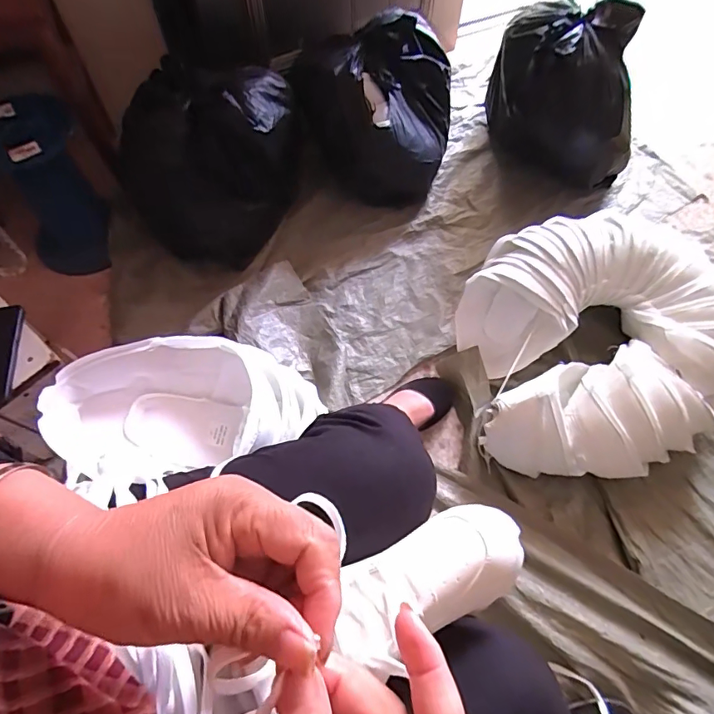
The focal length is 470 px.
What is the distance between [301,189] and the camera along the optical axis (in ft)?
3.465

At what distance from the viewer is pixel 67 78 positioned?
82.5cm

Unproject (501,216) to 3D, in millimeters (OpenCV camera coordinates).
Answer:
(346, -337, 1122)

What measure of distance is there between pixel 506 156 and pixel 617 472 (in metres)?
0.792

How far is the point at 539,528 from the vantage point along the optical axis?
0.792m

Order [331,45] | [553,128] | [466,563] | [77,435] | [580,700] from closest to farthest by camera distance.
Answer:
[466,563], [77,435], [580,700], [331,45], [553,128]

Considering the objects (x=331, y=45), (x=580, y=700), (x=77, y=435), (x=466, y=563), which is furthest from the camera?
(x=331, y=45)

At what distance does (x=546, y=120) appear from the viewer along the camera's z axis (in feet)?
3.462

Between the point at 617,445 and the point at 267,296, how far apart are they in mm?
681

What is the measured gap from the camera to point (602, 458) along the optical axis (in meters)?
0.770

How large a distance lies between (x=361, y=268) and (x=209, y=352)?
0.577m

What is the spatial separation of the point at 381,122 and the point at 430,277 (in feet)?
1.115

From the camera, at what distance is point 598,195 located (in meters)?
1.176

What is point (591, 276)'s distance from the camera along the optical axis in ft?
2.849

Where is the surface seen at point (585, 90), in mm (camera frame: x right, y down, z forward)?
(482, -564, 986)

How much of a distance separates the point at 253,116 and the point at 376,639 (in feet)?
2.811

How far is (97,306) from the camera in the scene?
984 millimetres

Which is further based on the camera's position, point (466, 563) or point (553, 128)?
point (553, 128)

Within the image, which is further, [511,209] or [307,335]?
[511,209]

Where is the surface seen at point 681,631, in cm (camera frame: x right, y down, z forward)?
(49.0, 41.5, 72.4)

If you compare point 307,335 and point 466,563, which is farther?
point 307,335

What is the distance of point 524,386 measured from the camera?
2.615 ft

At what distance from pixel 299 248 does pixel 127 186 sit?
1.212 feet
